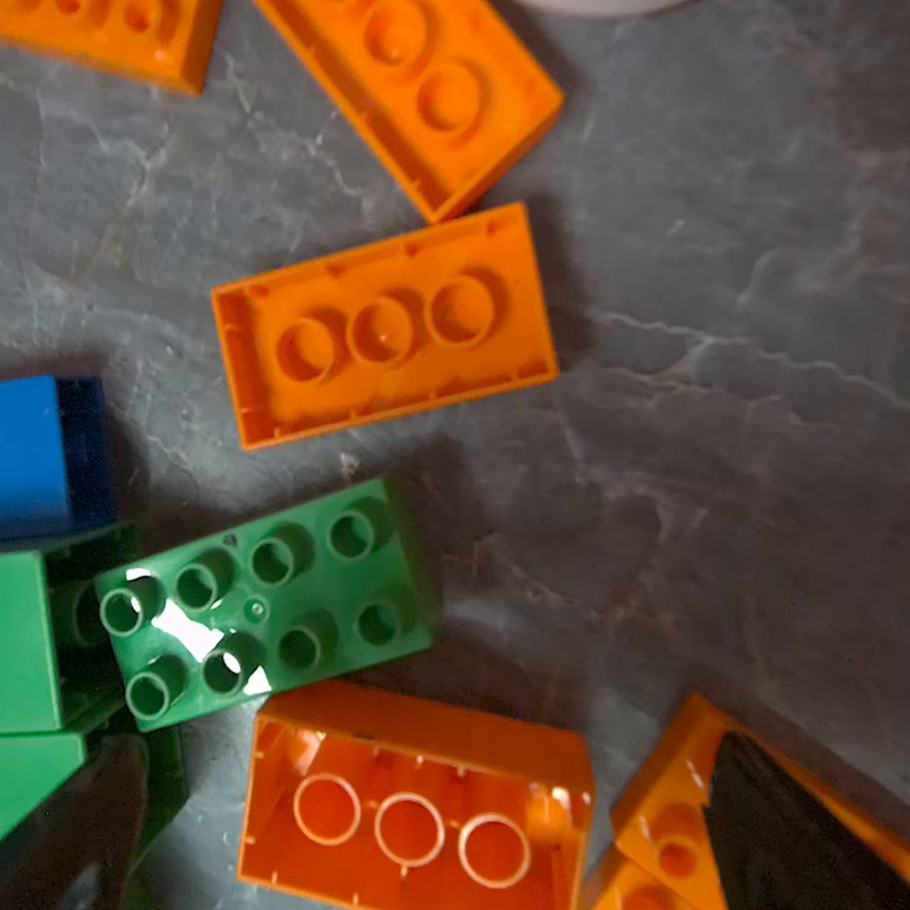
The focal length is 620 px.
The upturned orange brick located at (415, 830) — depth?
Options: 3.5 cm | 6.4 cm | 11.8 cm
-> 11.8 cm
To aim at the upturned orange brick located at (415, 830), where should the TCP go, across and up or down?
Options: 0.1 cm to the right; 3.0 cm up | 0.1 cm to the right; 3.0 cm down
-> 0.1 cm to the right; 3.0 cm down
